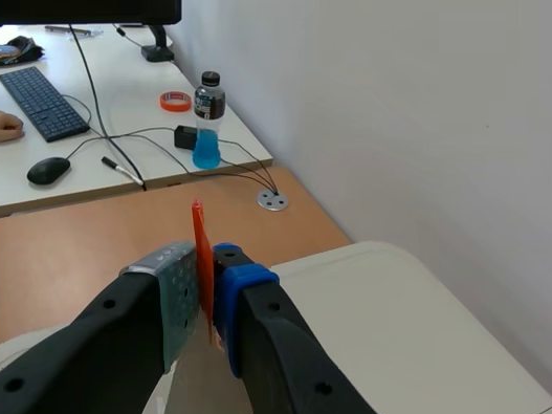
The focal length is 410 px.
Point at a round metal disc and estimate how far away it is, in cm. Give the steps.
Position in the image: (271, 199)
Edge pixels: (257, 196), (287, 205)
Apparent size = √((287 − 257)² + (205 − 196)²) = 31 px
Physical size ≈ 7.3 cm
Depth = focal length × physical size / apparent size = 410 × 7.3 / 31 = 96.5 cm
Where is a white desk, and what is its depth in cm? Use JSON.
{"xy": [123, 84], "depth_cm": 125.5}
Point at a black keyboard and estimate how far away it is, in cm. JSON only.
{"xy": [42, 103], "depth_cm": 110.7}
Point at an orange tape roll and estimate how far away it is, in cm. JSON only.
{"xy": [176, 101], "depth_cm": 119.6}
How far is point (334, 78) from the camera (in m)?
0.817
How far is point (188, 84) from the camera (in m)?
1.303
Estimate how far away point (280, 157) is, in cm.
107.7
